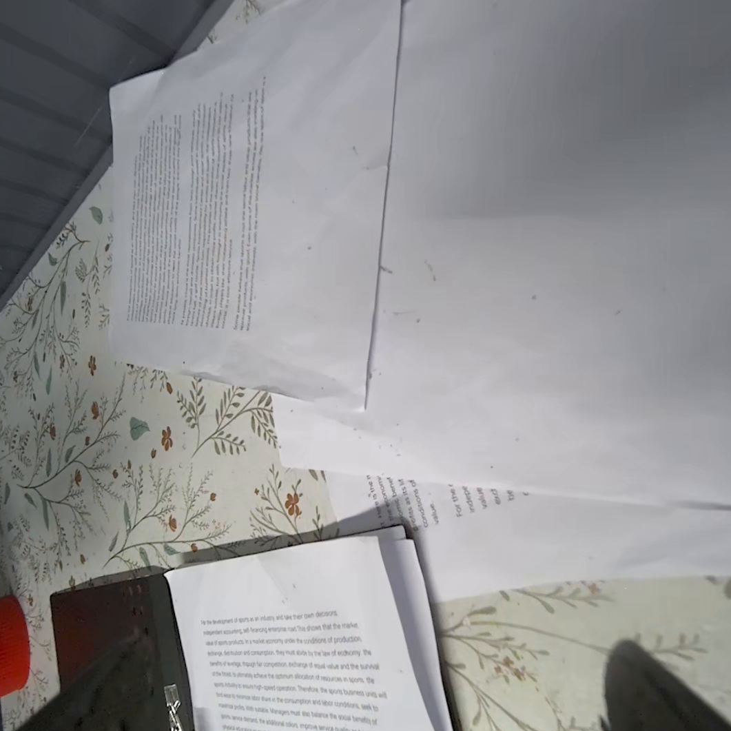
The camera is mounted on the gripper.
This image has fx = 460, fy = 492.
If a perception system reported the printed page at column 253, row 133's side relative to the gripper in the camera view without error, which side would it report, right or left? left
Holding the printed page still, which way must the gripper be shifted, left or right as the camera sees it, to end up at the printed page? left
